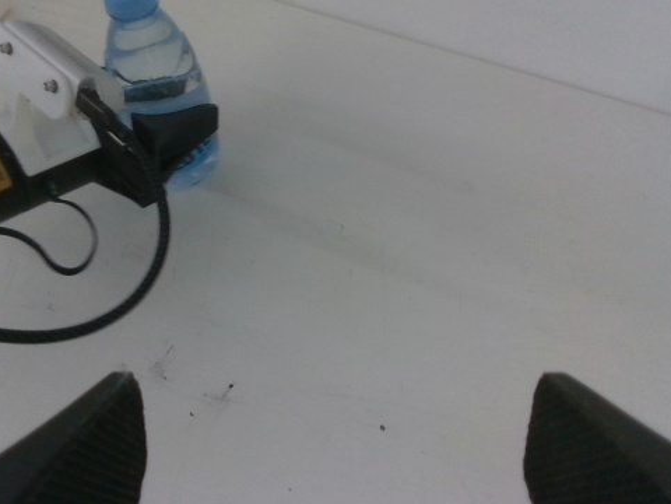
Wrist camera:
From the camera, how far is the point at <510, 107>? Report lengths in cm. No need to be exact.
57 cm.
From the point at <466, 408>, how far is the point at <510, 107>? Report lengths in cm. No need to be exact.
28 cm.
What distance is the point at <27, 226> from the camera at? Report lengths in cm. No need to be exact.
48 cm.
